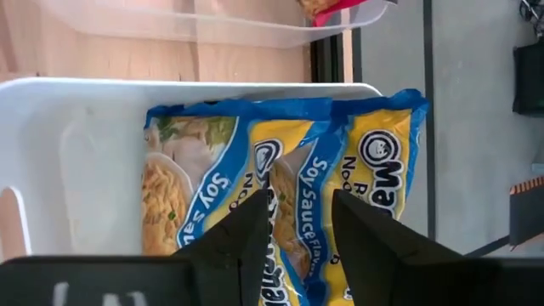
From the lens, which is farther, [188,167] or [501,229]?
[501,229]

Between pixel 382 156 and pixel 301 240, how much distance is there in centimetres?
7.2

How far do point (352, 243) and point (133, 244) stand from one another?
159 mm

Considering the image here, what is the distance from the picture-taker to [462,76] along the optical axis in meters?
1.625

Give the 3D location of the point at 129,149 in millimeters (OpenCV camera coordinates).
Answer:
(-95, -4, 179)

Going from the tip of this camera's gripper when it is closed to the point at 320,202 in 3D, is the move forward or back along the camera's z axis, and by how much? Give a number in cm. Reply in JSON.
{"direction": "forward", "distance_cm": 5.8}

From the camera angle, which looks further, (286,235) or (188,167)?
(286,235)

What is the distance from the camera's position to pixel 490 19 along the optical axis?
169.4 centimetres

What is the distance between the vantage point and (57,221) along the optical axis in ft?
0.547

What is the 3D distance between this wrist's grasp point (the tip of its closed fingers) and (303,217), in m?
0.068

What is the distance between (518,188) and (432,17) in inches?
56.89

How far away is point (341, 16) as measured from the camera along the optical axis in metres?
0.183

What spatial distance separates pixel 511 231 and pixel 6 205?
2.676 metres

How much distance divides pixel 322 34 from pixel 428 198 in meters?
1.620

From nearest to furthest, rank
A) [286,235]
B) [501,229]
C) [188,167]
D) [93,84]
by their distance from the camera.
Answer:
[93,84]
[188,167]
[286,235]
[501,229]

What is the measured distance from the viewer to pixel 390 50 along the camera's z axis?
4.465ft

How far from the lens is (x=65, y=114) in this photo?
0.538 feet

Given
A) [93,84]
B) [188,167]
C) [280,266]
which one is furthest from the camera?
[188,167]

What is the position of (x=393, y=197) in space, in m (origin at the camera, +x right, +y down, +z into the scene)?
(0.062, 0.022, 0.142)

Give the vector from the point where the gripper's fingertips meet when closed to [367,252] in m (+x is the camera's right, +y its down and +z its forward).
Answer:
(0.014, 0.007, -0.037)

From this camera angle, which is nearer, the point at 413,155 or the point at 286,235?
the point at 413,155

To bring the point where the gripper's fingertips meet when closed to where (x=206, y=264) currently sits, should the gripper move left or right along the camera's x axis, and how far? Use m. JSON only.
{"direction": "left", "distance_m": 0.021}

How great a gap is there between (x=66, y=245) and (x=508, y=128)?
2455mm

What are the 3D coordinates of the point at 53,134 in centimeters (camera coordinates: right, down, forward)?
(-13.3, -1.2, 16.2)

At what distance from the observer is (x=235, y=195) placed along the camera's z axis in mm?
140

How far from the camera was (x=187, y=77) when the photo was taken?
0.194 m

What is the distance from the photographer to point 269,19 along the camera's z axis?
0.217 metres
